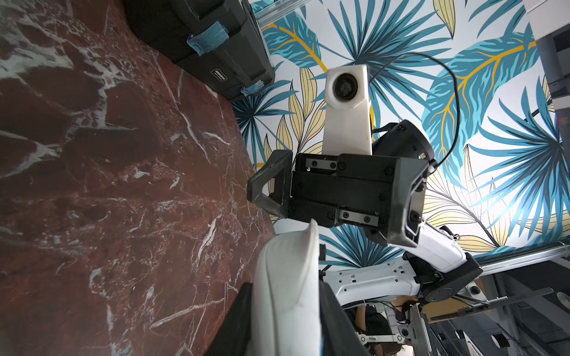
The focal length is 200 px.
1. Depth to point [467, 135], please. Report lengths in m. Format: JSON
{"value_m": 0.659}
2. Depth to point [259, 326], please. Report lengths in m. Format: JSON
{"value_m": 0.065}
3. Depth to point [415, 171], please. Report lengths in m. Format: JSON
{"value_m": 0.141}
